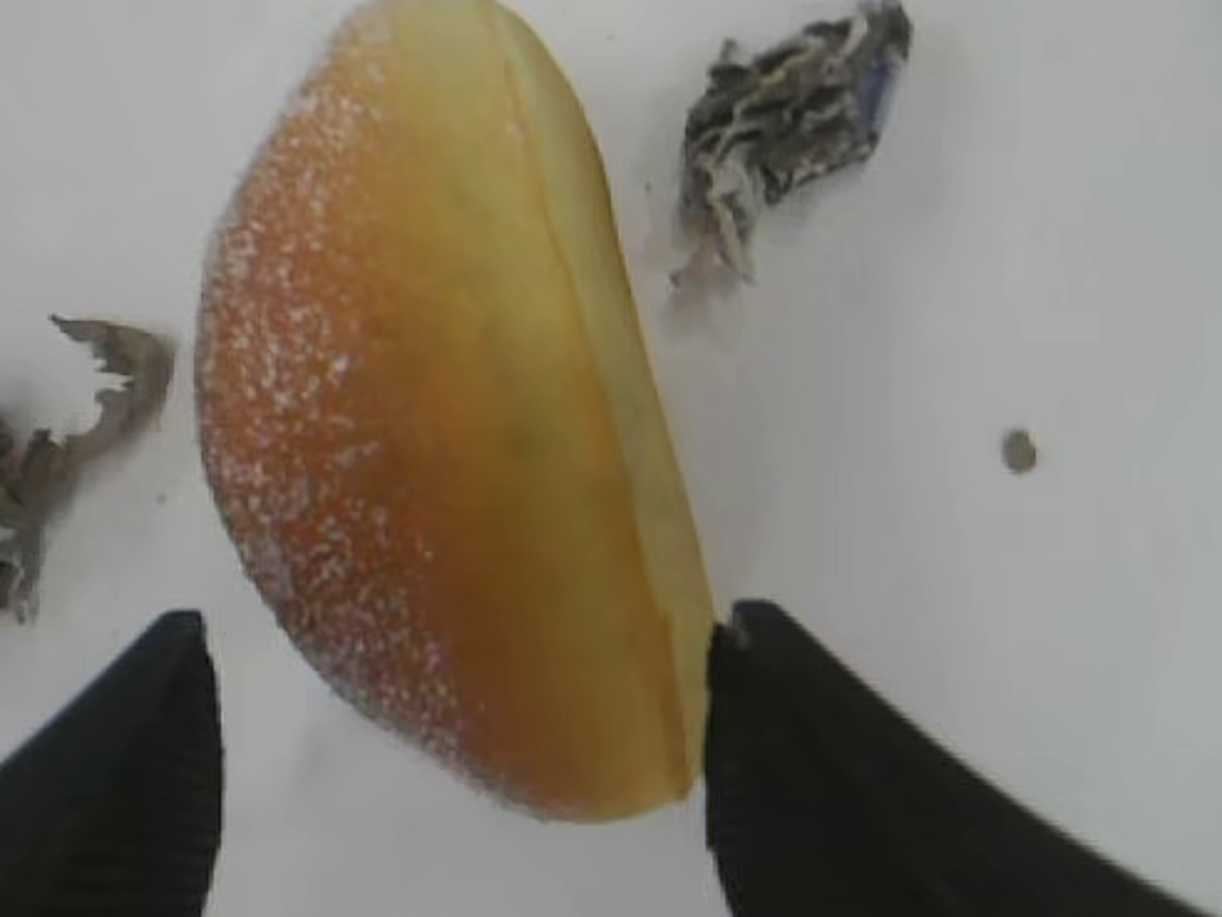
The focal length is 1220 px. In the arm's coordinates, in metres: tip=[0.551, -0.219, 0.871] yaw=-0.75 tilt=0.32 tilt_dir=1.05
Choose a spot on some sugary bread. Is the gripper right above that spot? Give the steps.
Sugary bread: at (440, 386)
Going straight down, the gripper lands at: (469, 573)
Error right in the picture ≈ -0.004 m
Error up in the picture ≈ 0.022 m
Picture right, in the arm's axes = (cos(yaw), sin(yaw)) = (cos(-0.75), sin(-0.75)) = (0.732, -0.682)
Picture up, in the arm's axes = (-sin(yaw), cos(yaw)) = (0.682, 0.732)
Move = error right × picture right + error up × picture up = -0.004 × (0.732, -0.682) + 0.022 × (0.682, 0.732) = (0.012, 0.019) m
Goal = tip + move = (0.551, -0.219) + (0.012, 0.019) = (0.563, -0.200) m
Length of the move = √(0.012² + 0.019²) = 0.022 m
Lined up (within 0.02 m)? 0.022 ≥ 0.02, so no
